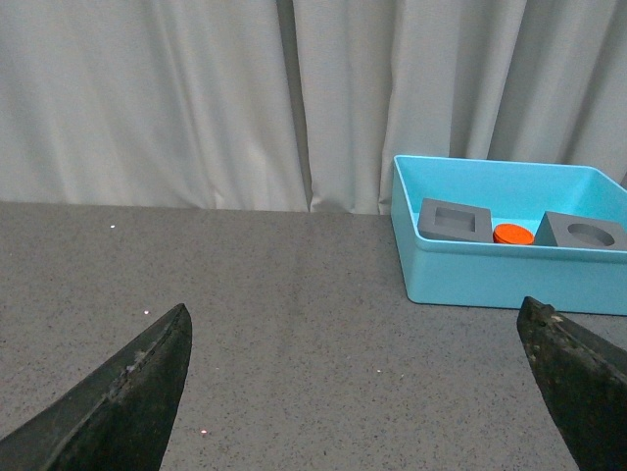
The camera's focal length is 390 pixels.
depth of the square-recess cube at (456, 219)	20.1 inches
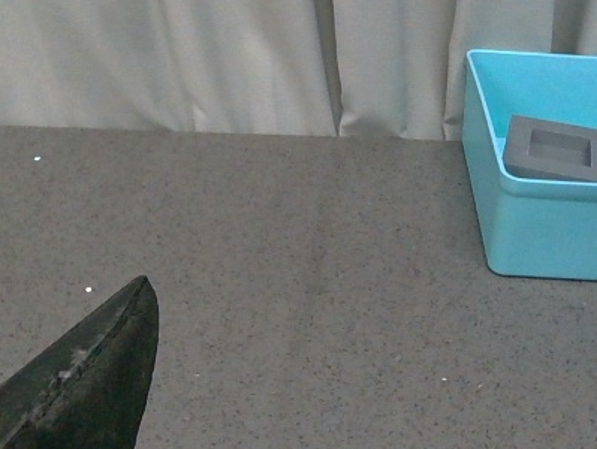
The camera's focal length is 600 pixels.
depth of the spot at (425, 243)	20.4 inches
